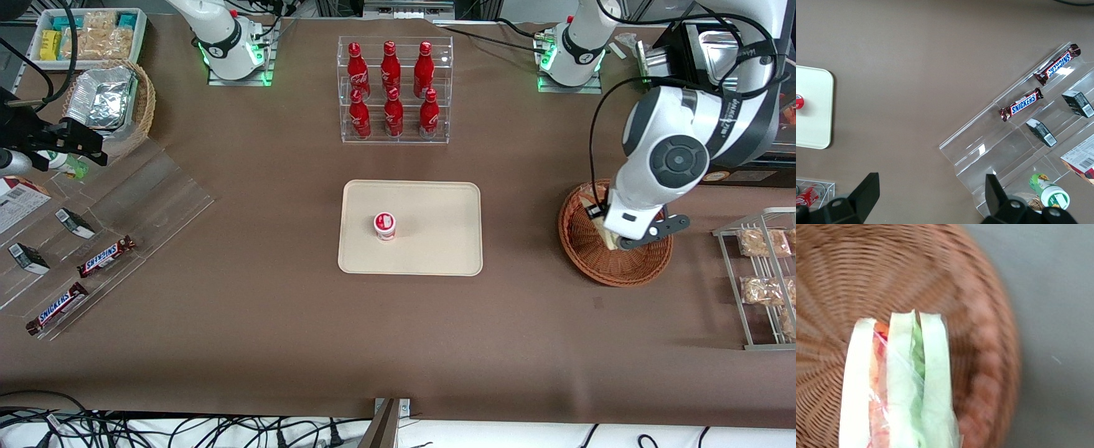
(1) What is the distance between the camera and the point at 1073,235? Tell me briefly.
Solution: Around 341 millimeters.
(2) Does the gap between the lens and the point at 874,270 exceed 800 millimeters?
Solution: nope
(3) The point at 1040,403 and the point at 964,338: distance? Tell me briefly.
Solution: About 92 millimeters apart.
(4) Note to self: check how much farther the point at 805,445 is from the camera than the point at 875,402. Tell me briefly.
Solution: Around 229 millimeters, I think.
(5) Need depth of the point at 1040,403 from the camera. Tell me briefly.
Solution: The camera is 360 millimeters from the point at 1040,403.
(6) How far does the point at 964,338 lie from the point of view of this shot? Tell me briefly.
Solution: I'd say 353 millimeters.
(7) Estimate depth: the point at 1010,224. Tell me briefly.
Solution: Its depth is about 350 millimeters.
